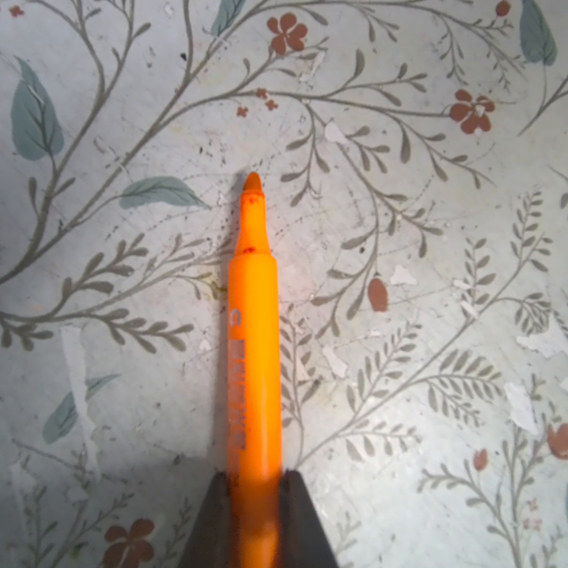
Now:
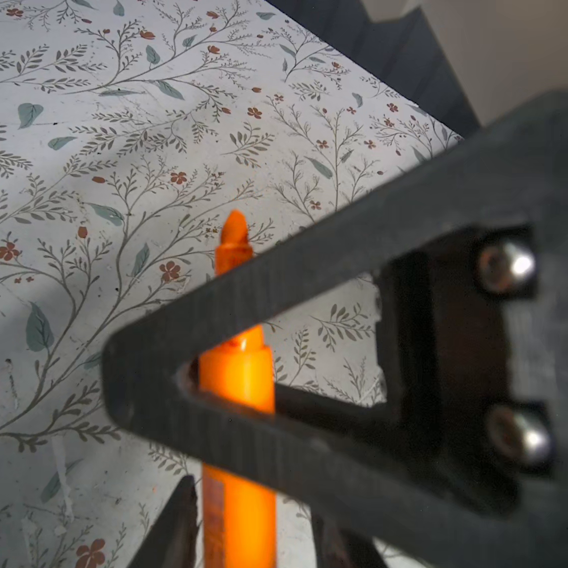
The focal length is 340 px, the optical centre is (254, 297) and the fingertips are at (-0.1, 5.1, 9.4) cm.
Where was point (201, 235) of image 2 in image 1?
out of view
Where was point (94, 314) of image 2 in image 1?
[140, 102]
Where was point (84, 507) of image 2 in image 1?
[119, 461]
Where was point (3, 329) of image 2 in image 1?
out of view
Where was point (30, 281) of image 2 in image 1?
[18, 15]
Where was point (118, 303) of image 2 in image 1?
[186, 85]
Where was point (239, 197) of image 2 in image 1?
out of view
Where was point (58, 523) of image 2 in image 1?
[73, 482]
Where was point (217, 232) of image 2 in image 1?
out of view
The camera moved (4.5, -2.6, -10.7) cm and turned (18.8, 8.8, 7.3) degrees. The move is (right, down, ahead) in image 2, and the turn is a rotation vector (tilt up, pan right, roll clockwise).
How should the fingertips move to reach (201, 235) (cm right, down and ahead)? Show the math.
Match in image 1: out of view, so can't triangulate
Depth ≈ 27.4 cm
Right of the camera ≈ -4.3 cm
Down from the camera ≈ -4.7 cm
From the fingertips = (right, down, depth) − fingertips = (-4.3, -4.7, 27.4) − (-0.1, 5.1, 9.4) = (-4.2, -9.8, 18.0) cm
Would closing now pinch that exact spot? no
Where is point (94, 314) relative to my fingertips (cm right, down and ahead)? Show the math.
Match in image 1: (140, 102)
Lens distortion: small, but non-square pixels can throw off triangulation
Depth ≈ 22.4 cm
Right of the camera = (x − centre x) × depth ÷ focal length = (94 − 254) × 22.4 ÷ 340 = -10.5 cm
Down from the camera = (y − centre y) × depth ÷ focal length = (314 − 297) × 22.4 ÷ 340 = 1.1 cm
From the fingertips = (right, down, depth) − fingertips = (-10.5, 1.1, 22.4) − (-0.1, 5.1, 9.4) = (-10.4, -4.0, 13.0) cm
Would closing now pinch that exact spot? no
